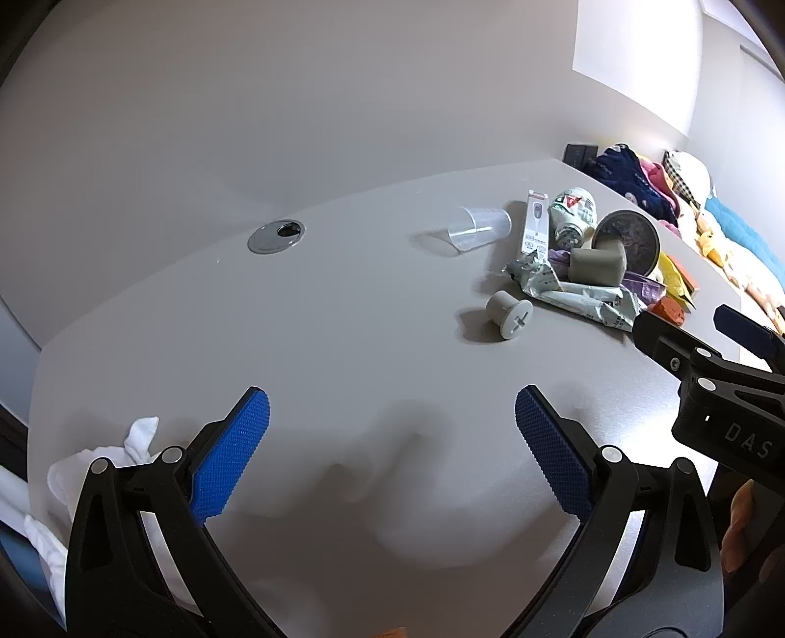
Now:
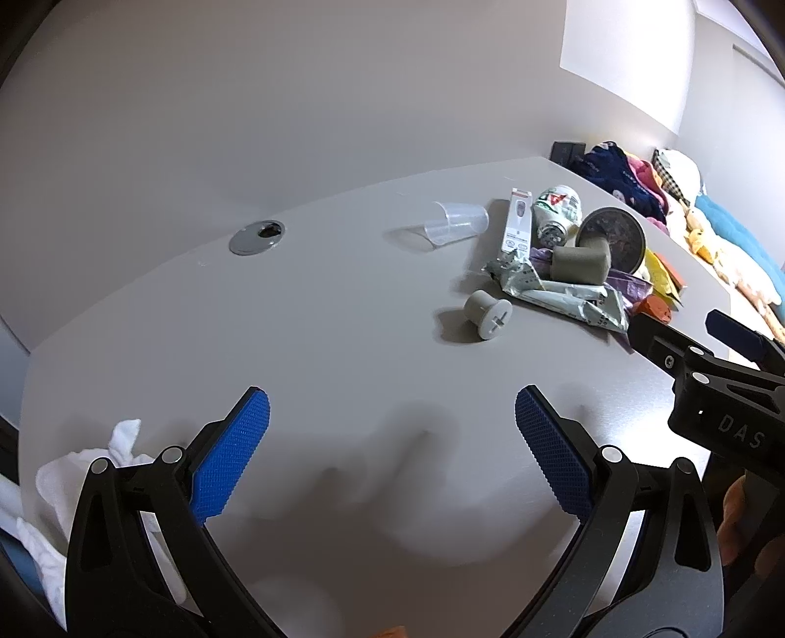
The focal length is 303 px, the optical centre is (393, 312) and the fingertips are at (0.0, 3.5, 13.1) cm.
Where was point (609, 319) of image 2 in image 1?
[625, 320]
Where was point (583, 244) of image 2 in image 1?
[599, 246]
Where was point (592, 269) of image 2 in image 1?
[609, 271]
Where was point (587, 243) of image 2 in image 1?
[603, 245]
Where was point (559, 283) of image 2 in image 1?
[576, 284]
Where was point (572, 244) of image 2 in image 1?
[588, 246]
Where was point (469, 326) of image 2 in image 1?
[491, 326]
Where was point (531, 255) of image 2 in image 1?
[549, 256]
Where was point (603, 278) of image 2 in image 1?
[619, 279]
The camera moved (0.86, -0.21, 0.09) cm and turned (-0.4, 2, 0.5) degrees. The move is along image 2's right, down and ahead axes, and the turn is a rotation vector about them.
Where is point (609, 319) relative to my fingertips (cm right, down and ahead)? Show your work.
Same point in image 1: (625, 320)
Lens distortion: too large to triangulate
Depth ≈ 20.9 cm
Right of the camera ≈ 18.3 cm
Down from the camera ≈ 0.6 cm
From the fingertips = (right, down, depth) − fingertips = (18.3, 0.6, 20.9) − (0.0, 3.5, 13.1) = (18.3, -2.9, 7.8) cm
Is that point where the fingertips would close? no
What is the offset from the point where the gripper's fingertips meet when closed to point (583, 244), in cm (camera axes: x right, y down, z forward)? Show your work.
Same point in image 1: (599, 246)
Lens distortion: too large to triangulate
Depth ≈ 24.6 cm
Right of the camera ≈ 18.4 cm
Down from the camera ≈ -6.5 cm
From the fingertips = (right, down, depth) − fingertips = (18.4, -6.5, 24.6) − (0.0, 3.5, 13.1) = (18.4, -10.0, 11.5) cm
Is that point where the fingertips would close? no
